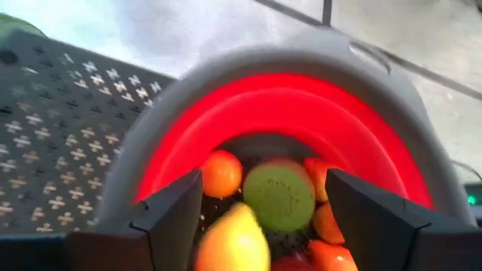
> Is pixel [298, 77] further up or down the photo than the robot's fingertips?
In the photo, pixel [298, 77] appears further up.
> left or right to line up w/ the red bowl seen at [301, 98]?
Right, judging by the image.
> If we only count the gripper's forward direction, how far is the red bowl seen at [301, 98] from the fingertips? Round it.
The red bowl seen at [301, 98] is 6 centimeters ahead.
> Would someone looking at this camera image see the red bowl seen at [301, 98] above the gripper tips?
Yes.
